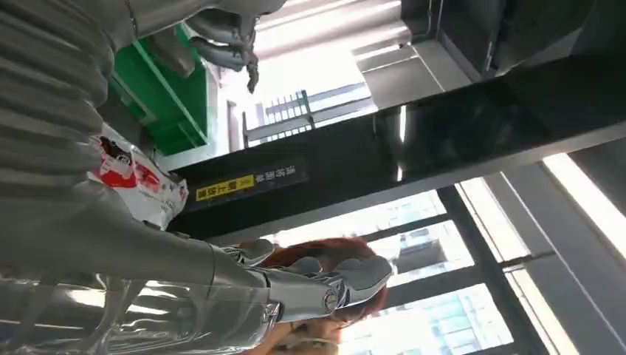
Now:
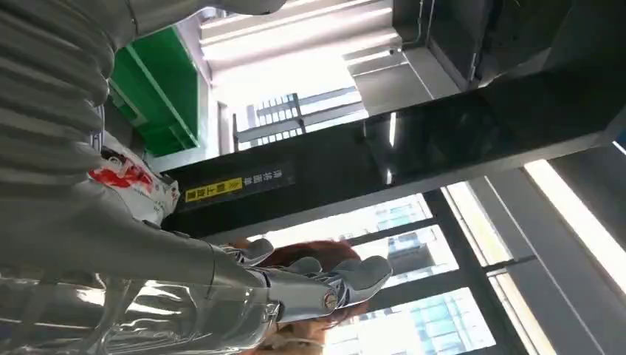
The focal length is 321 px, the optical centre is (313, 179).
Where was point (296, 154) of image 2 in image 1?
[307, 150]
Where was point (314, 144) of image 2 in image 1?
[324, 140]
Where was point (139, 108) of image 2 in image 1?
[148, 106]
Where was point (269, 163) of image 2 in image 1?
[279, 160]
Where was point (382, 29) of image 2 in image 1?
[390, 22]
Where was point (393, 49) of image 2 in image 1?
[403, 43]
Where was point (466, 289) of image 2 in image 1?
[482, 285]
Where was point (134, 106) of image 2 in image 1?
[144, 105]
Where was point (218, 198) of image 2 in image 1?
[230, 196]
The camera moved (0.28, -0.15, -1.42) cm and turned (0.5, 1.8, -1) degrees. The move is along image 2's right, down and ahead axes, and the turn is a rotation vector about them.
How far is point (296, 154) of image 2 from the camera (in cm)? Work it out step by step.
Match in image 1: (307, 150)
Lens distortion: small
Corrected for the turn = (307, 150) rotated by (-0.5, -1.8, 1) degrees = (297, 153)
Shift in x = 297 - 296 = 1 px, too small to triangulate
Depth ≈ 51.3 cm
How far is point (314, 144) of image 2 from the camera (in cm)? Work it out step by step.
Match in image 1: (324, 140)
Lens distortion: small
Corrected for the turn = (324, 140) rotated by (-0.5, -1.8, 1) degrees = (315, 143)
Shift in x = 315 - 314 = 1 px, too small to triangulate
Depth ≈ 51.8 cm
